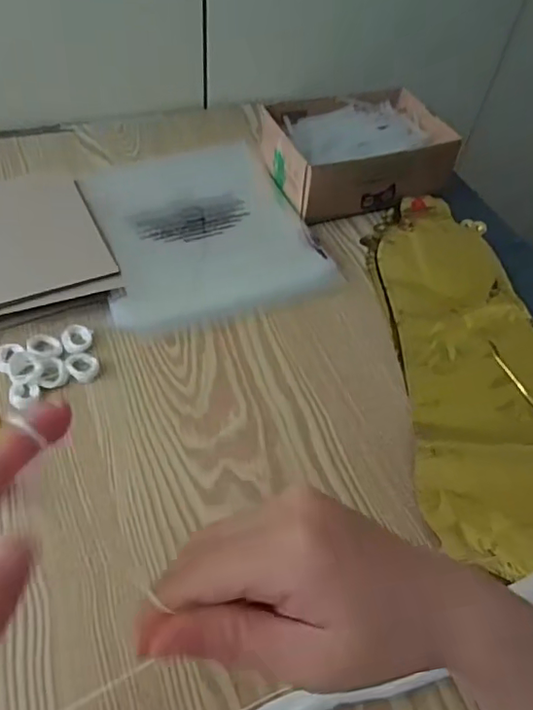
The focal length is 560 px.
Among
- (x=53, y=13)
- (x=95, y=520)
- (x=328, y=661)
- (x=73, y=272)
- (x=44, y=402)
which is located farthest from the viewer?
(x=53, y=13)

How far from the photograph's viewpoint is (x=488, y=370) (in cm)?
48.8

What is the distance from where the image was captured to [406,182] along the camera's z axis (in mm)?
600

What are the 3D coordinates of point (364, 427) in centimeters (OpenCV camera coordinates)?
(7.7, 5.7, 44.1)

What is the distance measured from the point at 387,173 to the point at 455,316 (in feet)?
0.569

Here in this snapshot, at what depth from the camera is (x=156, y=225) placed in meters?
0.560

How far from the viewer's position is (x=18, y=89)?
2.230ft

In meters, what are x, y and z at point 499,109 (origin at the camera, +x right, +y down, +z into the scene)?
(0.390, -0.411, 0.933)

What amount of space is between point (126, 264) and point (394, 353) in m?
0.258

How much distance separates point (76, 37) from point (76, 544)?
615 mm

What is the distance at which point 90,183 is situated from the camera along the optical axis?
581 mm

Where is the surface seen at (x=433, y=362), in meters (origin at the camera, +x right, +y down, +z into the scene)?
(0.146, 0.006, 0.488)

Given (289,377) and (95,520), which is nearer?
(95,520)

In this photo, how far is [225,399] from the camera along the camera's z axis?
1.473 ft

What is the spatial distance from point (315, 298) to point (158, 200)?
200 millimetres

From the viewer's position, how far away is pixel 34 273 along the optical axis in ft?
1.652

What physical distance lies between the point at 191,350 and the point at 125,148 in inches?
12.40

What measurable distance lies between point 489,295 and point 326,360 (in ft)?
0.585

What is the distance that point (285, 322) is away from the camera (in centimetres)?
50.3

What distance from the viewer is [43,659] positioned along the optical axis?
0.325m

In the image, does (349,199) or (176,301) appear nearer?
(176,301)

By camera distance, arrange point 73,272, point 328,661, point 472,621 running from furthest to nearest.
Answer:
point 73,272 > point 472,621 > point 328,661
